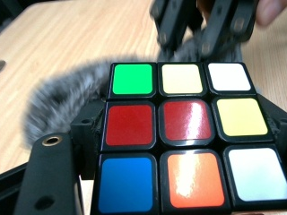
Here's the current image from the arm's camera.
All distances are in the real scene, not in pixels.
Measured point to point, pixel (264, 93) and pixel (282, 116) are 6 in apart.
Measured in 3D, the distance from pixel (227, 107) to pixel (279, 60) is 8 in.
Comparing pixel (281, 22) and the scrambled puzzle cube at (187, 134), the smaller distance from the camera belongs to the scrambled puzzle cube at (187, 134).
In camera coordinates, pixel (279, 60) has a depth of 9 in.
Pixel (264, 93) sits 8 in from the camera.
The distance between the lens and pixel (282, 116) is 3 in.
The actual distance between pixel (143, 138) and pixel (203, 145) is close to 1 in.
